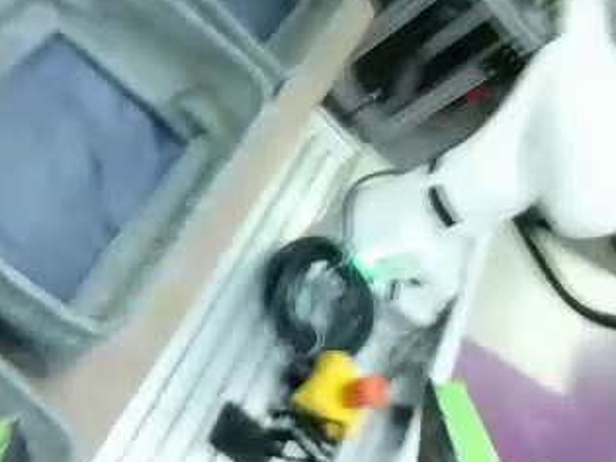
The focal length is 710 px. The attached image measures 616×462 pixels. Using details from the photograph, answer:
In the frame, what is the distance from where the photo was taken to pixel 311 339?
0.838m

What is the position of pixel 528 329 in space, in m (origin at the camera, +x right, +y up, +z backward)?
(0.352, -0.153, -1.083)

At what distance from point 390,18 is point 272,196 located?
1134 millimetres

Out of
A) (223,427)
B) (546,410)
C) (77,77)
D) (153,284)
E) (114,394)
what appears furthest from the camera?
(546,410)

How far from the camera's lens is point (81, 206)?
54.5 centimetres

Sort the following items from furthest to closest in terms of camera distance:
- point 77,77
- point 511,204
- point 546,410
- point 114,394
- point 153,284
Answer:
point 546,410, point 511,204, point 77,77, point 114,394, point 153,284

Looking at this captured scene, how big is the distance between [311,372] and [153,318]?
0.978ft

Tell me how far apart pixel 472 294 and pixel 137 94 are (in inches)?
24.39

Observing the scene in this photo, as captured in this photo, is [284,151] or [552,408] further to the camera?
[552,408]

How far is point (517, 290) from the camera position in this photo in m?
1.102

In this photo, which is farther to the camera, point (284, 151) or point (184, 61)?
point (284, 151)

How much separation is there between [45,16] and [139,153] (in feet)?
0.486

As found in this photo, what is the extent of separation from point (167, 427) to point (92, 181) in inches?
10.85

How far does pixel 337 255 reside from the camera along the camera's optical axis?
2.914 feet

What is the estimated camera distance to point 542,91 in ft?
2.578

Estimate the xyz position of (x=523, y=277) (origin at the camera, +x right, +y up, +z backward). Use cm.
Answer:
(35.2, -7.3, -112.2)

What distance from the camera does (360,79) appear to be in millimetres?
2156

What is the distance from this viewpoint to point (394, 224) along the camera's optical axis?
903 millimetres

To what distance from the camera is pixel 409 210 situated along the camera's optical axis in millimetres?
886

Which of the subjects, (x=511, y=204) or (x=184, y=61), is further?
(x=511, y=204)

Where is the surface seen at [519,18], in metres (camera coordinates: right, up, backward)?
(0.542, 0.522, -1.682)

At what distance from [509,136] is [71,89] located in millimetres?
493

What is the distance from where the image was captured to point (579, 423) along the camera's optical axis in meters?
1.088
